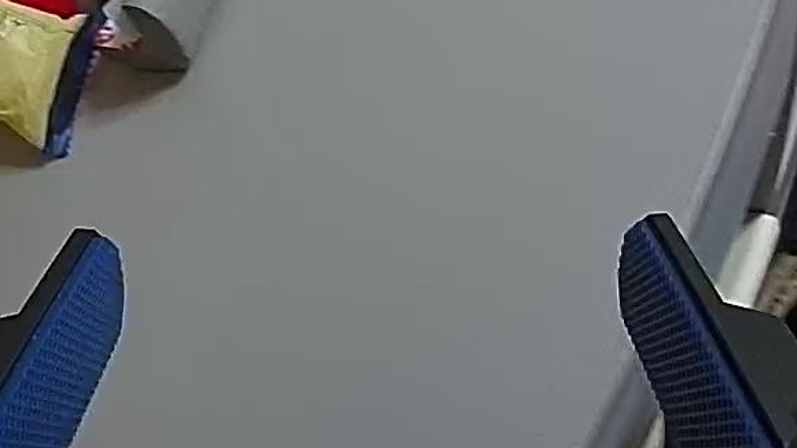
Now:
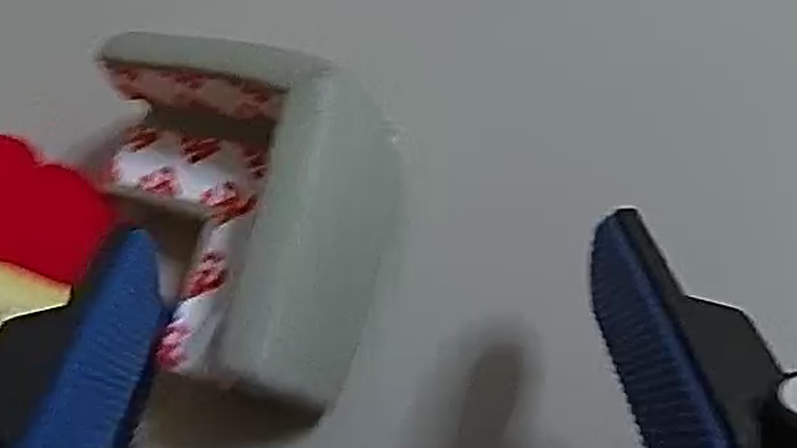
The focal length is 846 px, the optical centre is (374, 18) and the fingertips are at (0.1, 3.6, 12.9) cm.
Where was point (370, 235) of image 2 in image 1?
out of view
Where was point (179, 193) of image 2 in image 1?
out of view
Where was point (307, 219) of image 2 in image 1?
out of view
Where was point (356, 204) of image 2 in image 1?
out of view
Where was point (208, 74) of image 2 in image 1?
out of view
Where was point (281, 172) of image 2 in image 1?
out of view
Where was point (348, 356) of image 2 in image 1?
[199, 36]
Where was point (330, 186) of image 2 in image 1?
out of view
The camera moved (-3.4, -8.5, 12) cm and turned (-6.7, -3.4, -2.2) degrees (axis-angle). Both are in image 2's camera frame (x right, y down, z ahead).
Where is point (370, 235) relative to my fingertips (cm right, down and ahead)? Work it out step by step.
In image 1: out of view, so can't triangulate
Estimated depth: about 14.0 cm
Right of the camera = (x - centre x) * depth / focal length = (370 - 374) * 14.0 / 846 = -0.1 cm
Down from the camera = (y - centre y) * depth / focal length = (235 - 18) * 14.0 / 846 = 3.6 cm
Offset = (right, down, depth) - fingertips = (-0.1, 3.6, 14.0) - (0.1, 3.6, 12.9) = (-0.2, 0.0, 1.1) cm
Between the fingers? maybe
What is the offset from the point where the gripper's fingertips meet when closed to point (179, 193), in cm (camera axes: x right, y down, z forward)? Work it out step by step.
In image 1: out of view, so can't triangulate
Estimated depth: about 15.7 cm
Right of the camera: about -3.8 cm
Down from the camera: about 3.3 cm
Offset = (right, down, depth) - fingertips = (-3.8, 3.3, 15.7) - (0.1, 3.6, 12.9) = (-3.9, -0.3, 2.8) cm
Between the fingers? no
